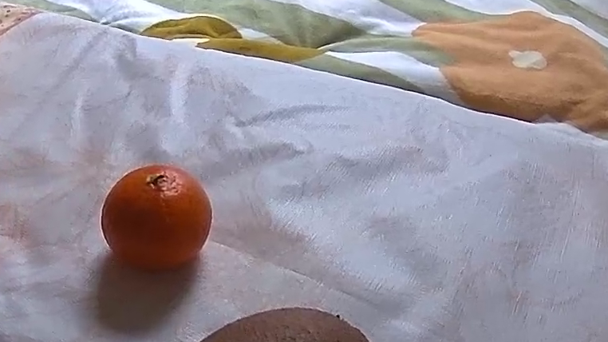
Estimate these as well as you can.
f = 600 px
For it to be horizontally centred in the picture, the white cloth near [533, 280] would have to travel to the left.
To reach the small orange fruit near [156, 215], the white cloth near [533, 280] would have to move horizontally in the image, toward the left.
Vertical direction in the photo, the white cloth near [533, 280] to the small orange fruit near [156, 215]: up.
